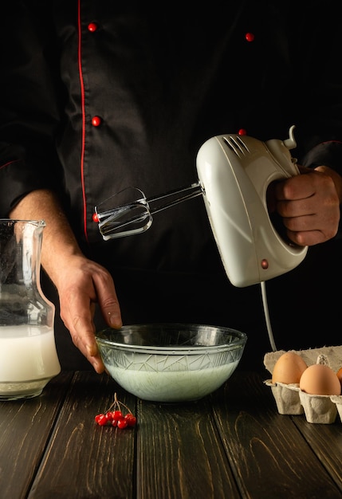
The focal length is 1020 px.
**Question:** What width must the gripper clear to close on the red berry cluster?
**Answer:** To grasp the red berry cluster, the gripper must open about 4.3 cm.

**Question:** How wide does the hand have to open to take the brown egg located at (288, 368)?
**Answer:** From the image, the width of the brown egg located at (288, 368) is estimated at 4.4 cm.

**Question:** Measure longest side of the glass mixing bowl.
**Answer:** The physical length of the glass mixing bowl comes to roughly 15.7 cm.

